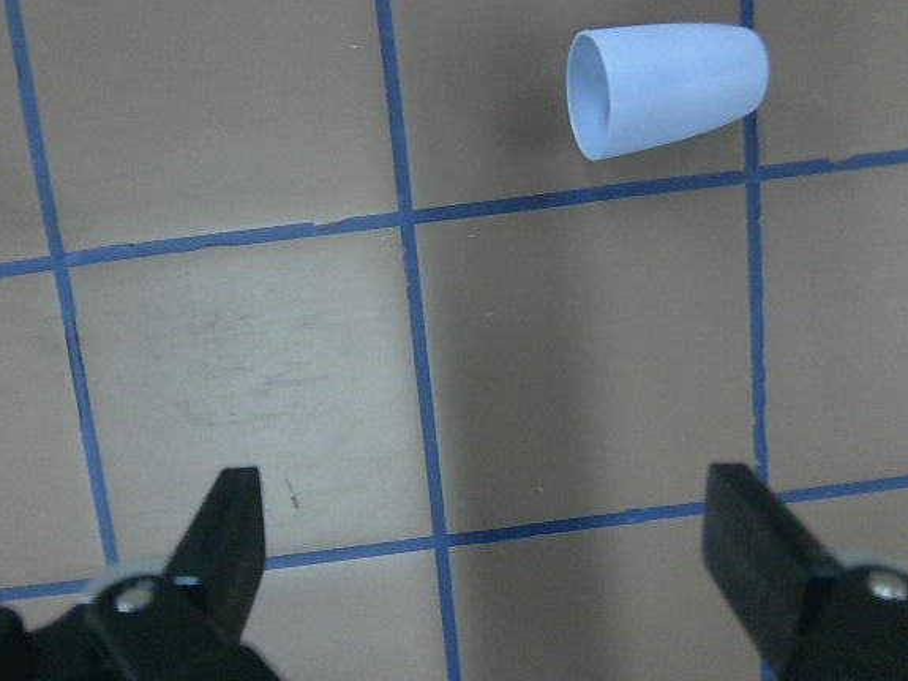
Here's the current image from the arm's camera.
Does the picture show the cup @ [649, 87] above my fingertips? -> yes
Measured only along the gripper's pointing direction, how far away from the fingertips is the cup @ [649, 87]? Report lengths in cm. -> 30.0 centimetres
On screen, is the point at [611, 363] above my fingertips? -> yes
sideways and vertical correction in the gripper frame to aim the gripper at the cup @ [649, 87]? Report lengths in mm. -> right 110 millimetres / up 103 millimetres
